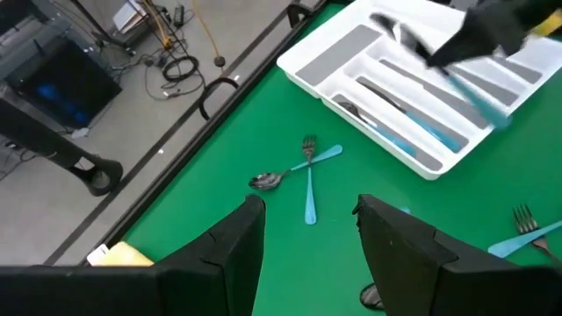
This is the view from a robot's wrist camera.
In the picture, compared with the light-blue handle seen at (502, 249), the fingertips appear higher.
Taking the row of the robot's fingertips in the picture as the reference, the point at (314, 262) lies below it.
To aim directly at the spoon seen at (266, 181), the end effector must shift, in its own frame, down.
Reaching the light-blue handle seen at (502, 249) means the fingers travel 26 cm right, 17 cm down and 19 cm forward.
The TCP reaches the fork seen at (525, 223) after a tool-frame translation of 30 cm right, 14 cm down and 21 cm forward.
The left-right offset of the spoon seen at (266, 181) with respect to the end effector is 4 cm left.
